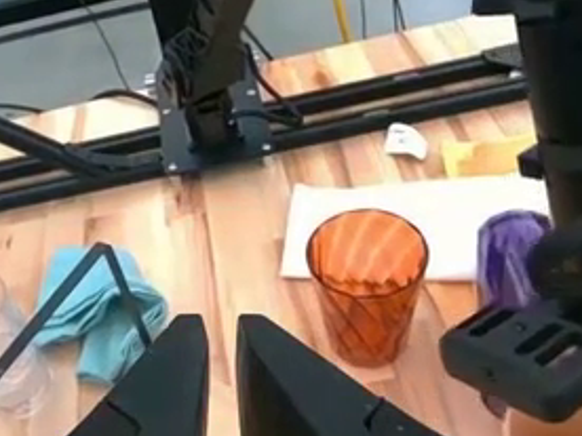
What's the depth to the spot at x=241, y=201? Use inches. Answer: The depth is 29.5 in.
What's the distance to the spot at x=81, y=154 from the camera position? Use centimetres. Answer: Depth: 75.6 cm.
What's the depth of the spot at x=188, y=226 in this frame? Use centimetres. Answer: Maybe 73.0 cm.
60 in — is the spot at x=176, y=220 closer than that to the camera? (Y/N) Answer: Y
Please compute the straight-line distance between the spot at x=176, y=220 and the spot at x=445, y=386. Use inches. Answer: I get 12.7 in.
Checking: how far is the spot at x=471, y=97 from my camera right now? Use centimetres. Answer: 80.9 cm.
